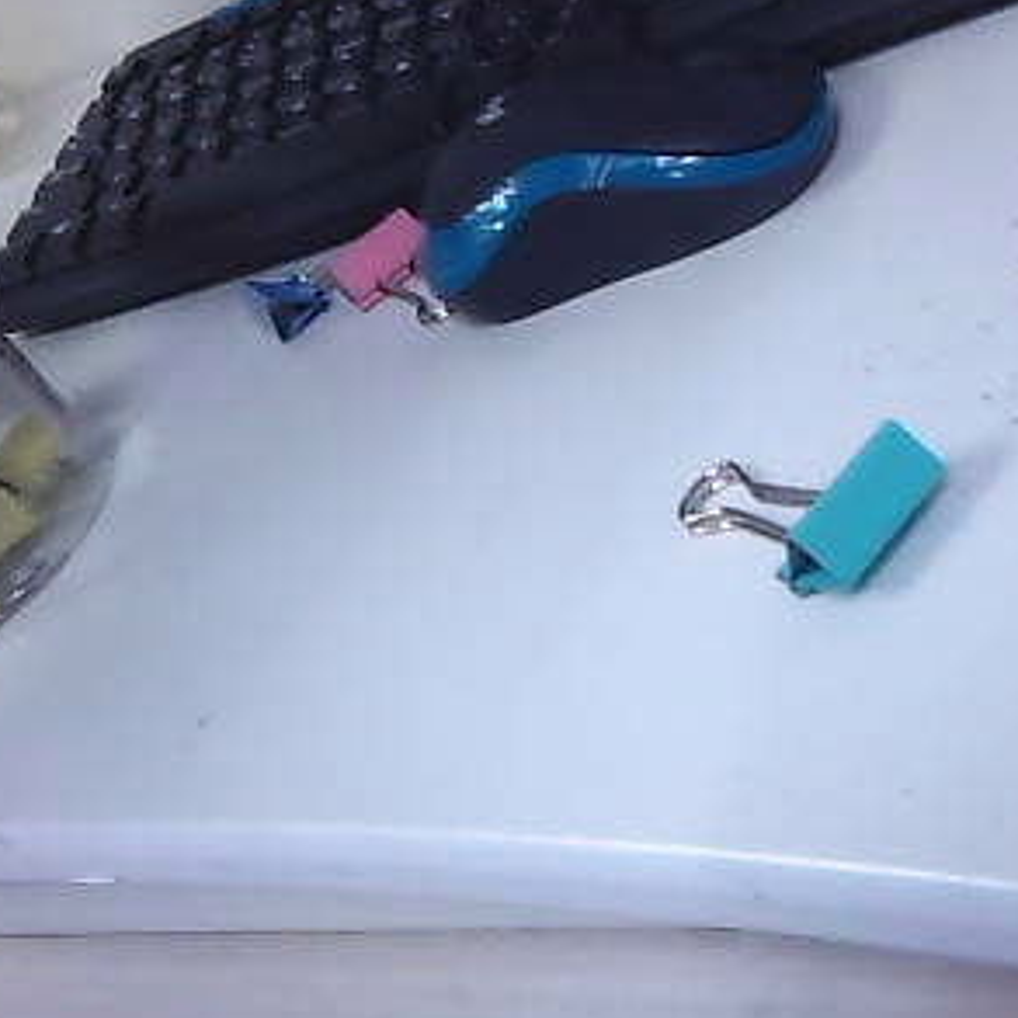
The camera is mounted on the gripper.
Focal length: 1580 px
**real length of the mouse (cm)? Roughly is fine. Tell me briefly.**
The estimate for the length of the mouse is 9 centimeters.

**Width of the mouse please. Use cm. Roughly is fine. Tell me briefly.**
The mouse has a width of 5 centimeters.

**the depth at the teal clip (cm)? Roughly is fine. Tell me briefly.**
The z-distance from the camera to the teal clip is 23 centimeters.

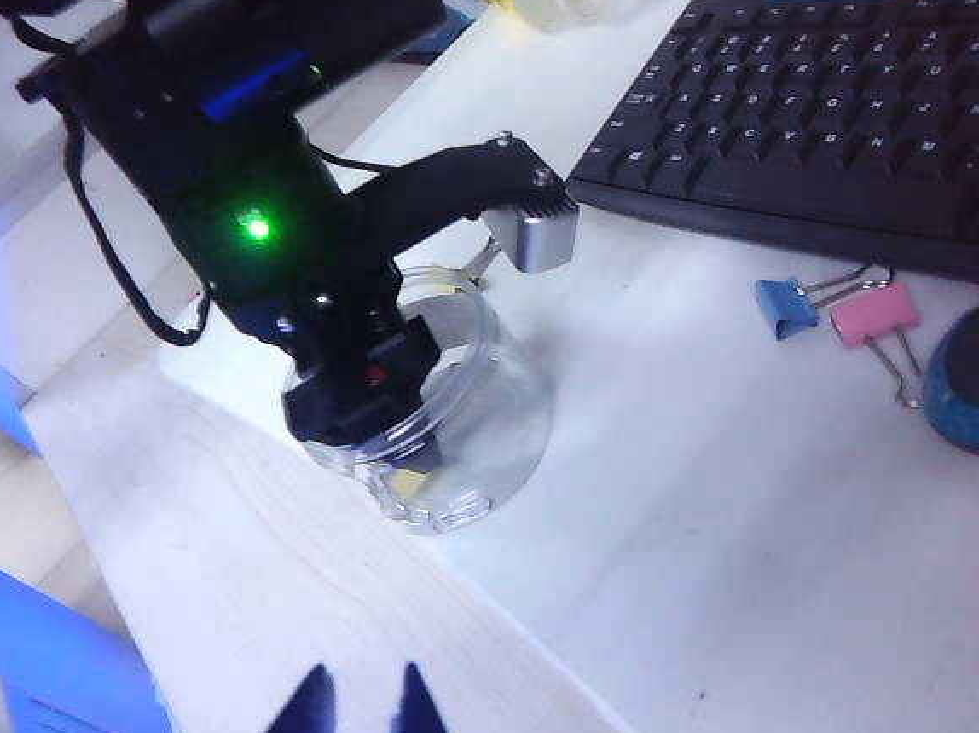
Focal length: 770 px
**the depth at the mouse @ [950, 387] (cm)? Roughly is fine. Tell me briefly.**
The z-distance from the camera to the mouse @ [950, 387] is 24 centimeters.

